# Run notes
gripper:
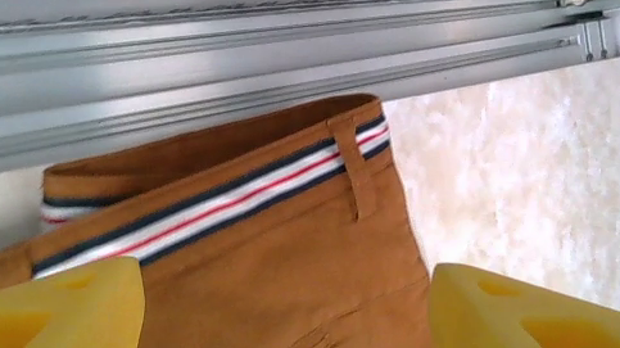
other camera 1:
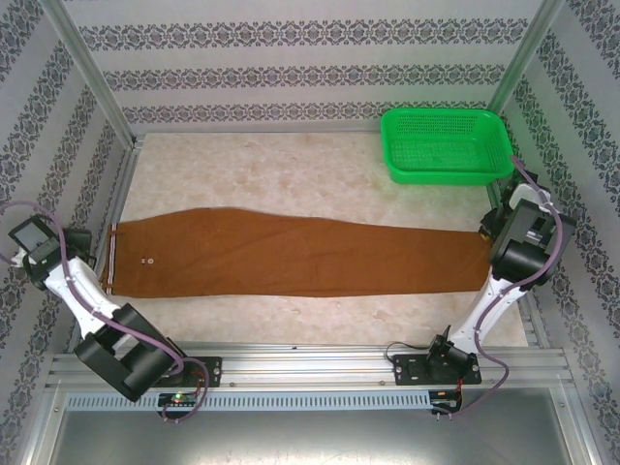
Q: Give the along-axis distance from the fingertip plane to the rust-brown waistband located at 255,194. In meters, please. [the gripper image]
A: About 0.122 metres
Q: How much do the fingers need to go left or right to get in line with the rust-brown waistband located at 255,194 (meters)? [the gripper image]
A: 0.015 metres left
